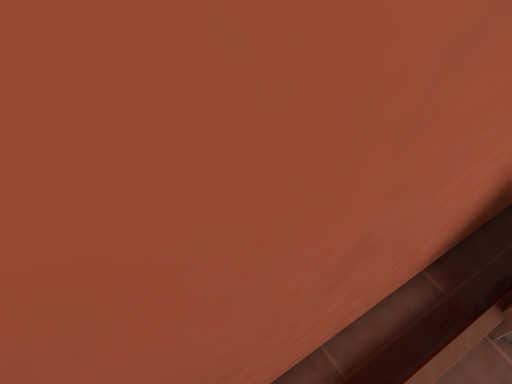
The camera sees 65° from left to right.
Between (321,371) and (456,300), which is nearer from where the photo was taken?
(321,371)

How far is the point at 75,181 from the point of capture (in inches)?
5.59

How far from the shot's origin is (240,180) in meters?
0.208

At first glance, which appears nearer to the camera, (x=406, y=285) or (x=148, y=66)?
(x=148, y=66)

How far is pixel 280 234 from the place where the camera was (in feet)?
0.977

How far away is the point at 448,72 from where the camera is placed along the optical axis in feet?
0.866

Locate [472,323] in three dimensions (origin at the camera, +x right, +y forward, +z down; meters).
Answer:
(0.544, 1.001, 0.331)

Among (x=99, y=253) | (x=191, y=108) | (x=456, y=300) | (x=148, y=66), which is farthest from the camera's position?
(x=456, y=300)

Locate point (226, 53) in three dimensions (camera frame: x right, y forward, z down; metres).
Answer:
(-0.010, 0.140, -0.049)

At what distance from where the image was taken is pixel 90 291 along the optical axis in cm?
20.0

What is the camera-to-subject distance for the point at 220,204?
0.214 metres

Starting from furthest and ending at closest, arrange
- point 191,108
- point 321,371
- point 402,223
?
point 321,371 → point 402,223 → point 191,108

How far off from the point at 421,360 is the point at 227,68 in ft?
3.710

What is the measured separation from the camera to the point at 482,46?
0.872ft

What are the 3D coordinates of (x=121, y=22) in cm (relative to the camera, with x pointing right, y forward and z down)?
(-3.7, 11.0, -4.7)

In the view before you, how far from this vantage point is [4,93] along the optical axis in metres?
0.105

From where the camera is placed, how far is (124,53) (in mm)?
117

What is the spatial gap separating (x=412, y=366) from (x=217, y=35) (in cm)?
113.2

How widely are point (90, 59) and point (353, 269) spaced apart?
510 millimetres

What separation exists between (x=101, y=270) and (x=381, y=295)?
3.199 feet

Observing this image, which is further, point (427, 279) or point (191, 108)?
point (427, 279)

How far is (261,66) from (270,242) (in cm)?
16.7

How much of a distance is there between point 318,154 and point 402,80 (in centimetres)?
6.5
